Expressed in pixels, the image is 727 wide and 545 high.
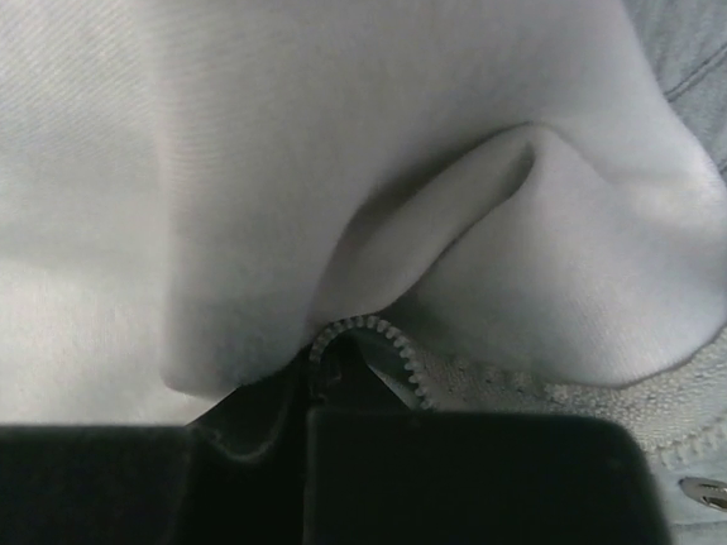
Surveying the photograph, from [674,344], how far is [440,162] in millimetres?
68

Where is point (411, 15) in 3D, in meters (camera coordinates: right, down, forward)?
(0.008, -0.044, 0.094)

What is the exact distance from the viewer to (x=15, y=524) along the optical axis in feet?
0.096

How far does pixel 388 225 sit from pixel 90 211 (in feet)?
0.206

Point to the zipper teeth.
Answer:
(382, 326)

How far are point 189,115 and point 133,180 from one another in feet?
0.072

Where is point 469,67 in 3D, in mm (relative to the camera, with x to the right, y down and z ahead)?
(20, -38, 102)

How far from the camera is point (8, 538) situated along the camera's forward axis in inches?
1.14

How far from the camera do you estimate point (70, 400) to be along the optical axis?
0.416 ft

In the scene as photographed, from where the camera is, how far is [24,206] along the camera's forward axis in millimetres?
111

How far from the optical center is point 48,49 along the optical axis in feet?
0.296

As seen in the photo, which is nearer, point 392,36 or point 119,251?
point 392,36

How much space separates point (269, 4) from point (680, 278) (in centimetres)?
10.5

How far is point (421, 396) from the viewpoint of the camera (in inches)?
4.98

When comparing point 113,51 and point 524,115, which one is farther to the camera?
point 524,115

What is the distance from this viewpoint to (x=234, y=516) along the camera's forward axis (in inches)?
1.87

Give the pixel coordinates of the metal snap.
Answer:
(720, 496)

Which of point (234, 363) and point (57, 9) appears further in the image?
point (234, 363)

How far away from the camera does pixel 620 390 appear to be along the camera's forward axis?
0.127 metres
